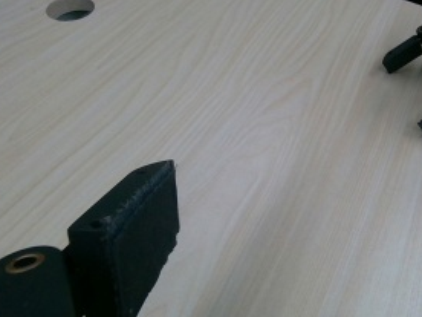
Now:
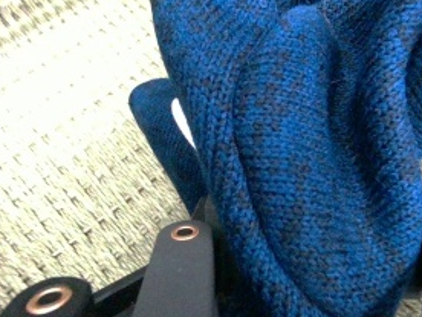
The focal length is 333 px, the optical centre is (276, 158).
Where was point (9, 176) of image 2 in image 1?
out of view
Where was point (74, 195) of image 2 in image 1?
out of view
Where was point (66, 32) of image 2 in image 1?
out of view
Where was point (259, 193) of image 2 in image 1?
out of view
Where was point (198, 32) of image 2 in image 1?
out of view
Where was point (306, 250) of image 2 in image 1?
out of view
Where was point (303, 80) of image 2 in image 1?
out of view
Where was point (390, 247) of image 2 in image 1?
out of view
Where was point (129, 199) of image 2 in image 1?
out of view
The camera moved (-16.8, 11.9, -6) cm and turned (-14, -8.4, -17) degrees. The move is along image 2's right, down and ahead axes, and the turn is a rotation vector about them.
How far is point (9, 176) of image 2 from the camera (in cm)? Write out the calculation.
In image 1: out of view, so can't triangulate
Estimated depth ≈ 22.3 cm
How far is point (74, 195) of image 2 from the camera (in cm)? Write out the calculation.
In image 1: out of view, so can't triangulate
Estimated depth ≈ 22.4 cm
